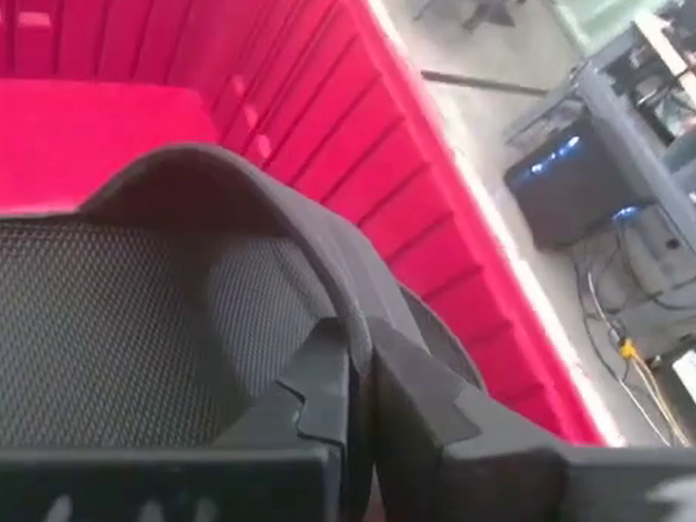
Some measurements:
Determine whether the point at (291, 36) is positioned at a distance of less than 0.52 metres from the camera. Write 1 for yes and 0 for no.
1

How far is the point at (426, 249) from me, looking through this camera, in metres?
I'd say 0.30 metres.

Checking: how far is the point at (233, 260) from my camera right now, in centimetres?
15 centimetres from the camera.

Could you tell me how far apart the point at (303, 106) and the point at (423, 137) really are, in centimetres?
Approximately 11 centimetres.

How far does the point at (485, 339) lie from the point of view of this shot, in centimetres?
Looks like 28 centimetres.

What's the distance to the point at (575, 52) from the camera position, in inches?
Around 180 inches.

